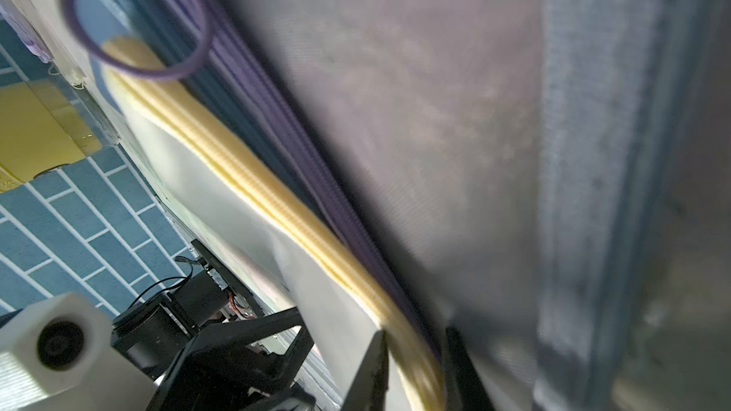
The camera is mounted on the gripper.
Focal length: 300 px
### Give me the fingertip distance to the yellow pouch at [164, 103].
0.090 m

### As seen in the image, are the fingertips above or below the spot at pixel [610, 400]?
above

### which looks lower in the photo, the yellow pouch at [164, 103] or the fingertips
the fingertips

